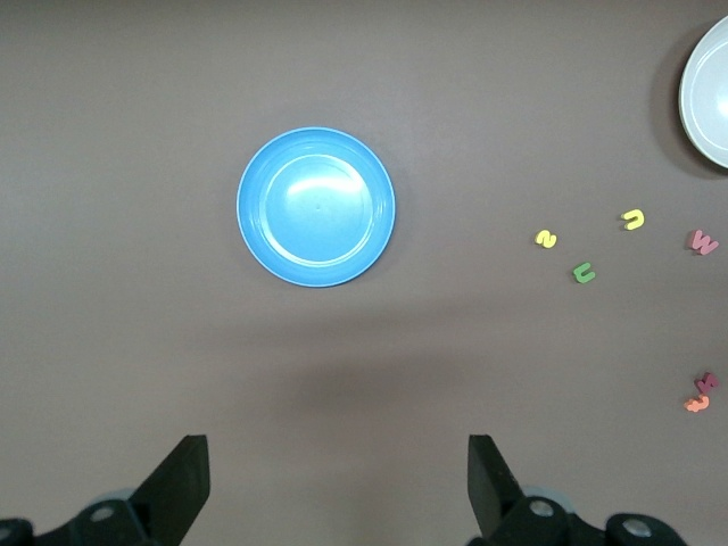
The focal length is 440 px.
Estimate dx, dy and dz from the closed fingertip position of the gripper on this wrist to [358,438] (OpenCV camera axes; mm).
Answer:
(-2, 162, 450)

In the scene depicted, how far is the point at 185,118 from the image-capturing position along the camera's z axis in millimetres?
557

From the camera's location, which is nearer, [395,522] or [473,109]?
[473,109]

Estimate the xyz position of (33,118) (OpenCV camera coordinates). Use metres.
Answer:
(-0.424, -0.202, 0.555)

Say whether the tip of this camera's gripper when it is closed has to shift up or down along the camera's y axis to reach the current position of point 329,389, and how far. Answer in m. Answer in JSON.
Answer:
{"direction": "down", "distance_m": 0.091}

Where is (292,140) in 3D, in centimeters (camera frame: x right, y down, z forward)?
(-9.2, -17.0, 54.5)

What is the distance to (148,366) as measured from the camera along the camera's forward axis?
599 millimetres

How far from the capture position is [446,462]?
0.621 meters

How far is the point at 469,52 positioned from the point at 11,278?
665mm

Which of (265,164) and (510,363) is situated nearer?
(265,164)

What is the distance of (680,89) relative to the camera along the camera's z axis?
1.779 feet

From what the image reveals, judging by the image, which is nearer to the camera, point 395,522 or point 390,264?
point 390,264

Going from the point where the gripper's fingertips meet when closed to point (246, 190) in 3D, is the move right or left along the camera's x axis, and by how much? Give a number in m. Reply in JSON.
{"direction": "left", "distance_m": 0.141}

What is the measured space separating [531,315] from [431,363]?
0.492ft

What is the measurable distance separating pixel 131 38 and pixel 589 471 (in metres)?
0.844

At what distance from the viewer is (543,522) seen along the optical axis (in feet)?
0.325

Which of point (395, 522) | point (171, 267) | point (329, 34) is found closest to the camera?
point (329, 34)

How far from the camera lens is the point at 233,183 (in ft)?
1.864

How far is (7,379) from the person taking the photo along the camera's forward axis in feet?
1.965

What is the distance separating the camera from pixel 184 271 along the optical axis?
0.582m

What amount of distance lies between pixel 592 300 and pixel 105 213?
657 millimetres

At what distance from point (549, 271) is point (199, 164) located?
18.91 inches

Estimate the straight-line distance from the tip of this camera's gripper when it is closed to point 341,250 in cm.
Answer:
42.2

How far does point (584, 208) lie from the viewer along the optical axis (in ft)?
1.895

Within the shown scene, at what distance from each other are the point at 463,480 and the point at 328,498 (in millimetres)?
195

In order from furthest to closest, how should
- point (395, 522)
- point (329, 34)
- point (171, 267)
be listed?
point (395, 522) > point (171, 267) > point (329, 34)

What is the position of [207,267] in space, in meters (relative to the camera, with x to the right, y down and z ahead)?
(-0.212, -0.013, 0.582)
